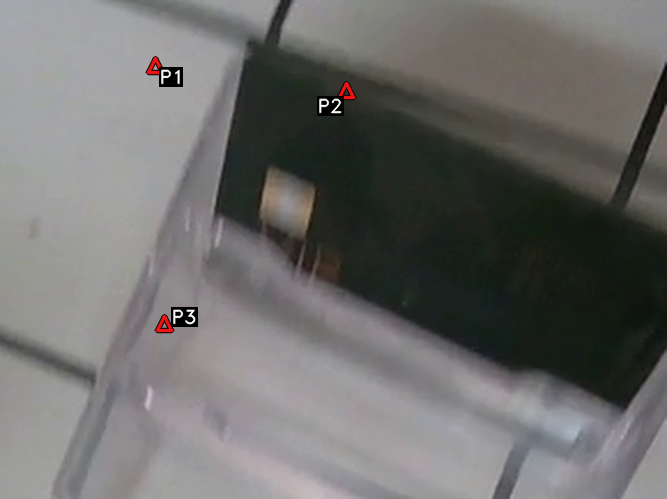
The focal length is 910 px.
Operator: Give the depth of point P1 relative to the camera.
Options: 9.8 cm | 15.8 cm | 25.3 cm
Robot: 25.3 cm
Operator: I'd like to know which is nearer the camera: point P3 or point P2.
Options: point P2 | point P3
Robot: point P2
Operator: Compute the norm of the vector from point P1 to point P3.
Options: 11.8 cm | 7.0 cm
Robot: 7.0 cm
